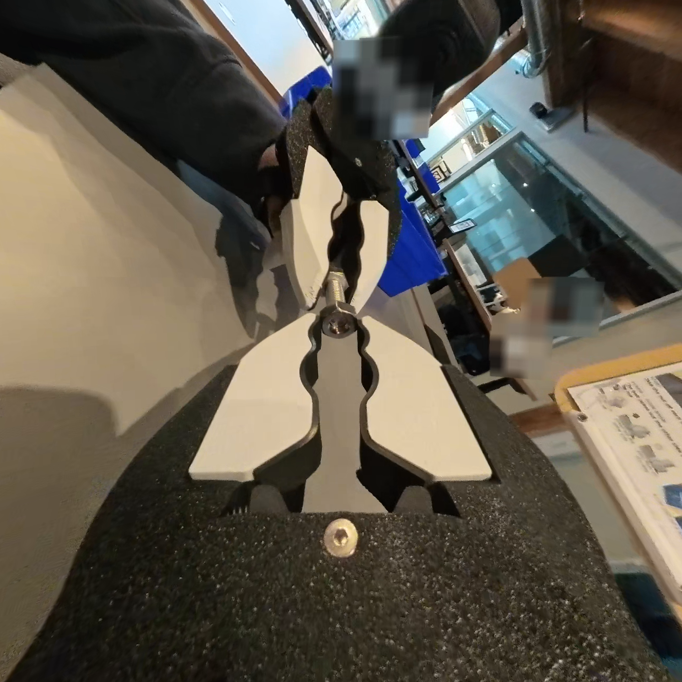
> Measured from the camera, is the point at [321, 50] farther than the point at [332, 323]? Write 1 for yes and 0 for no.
1
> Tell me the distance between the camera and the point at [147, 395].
13 centimetres
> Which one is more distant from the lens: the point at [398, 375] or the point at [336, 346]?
the point at [336, 346]
